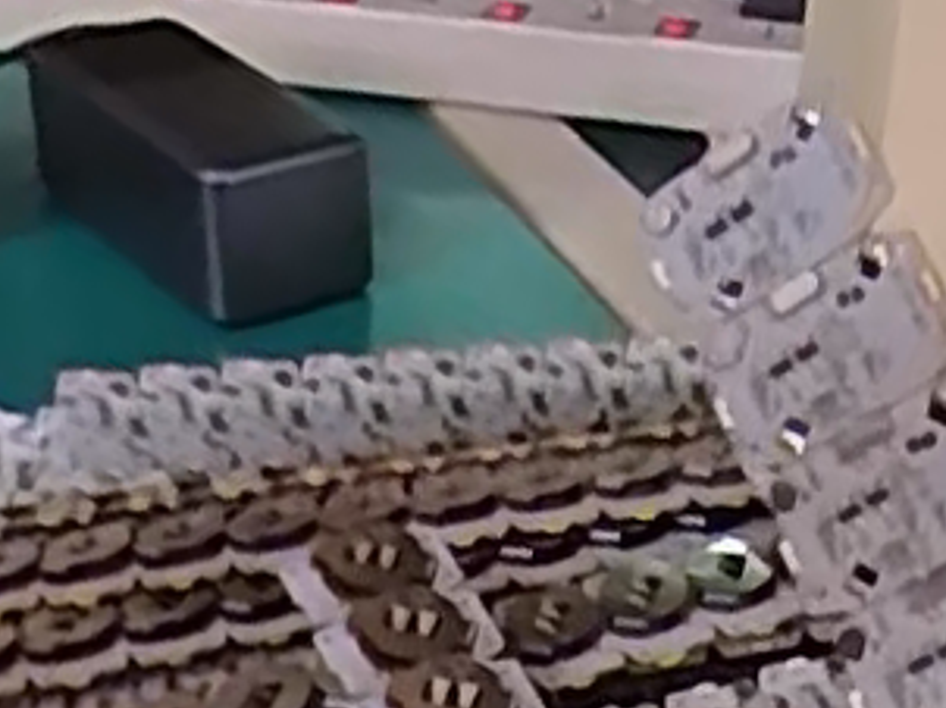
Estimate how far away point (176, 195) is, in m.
0.551
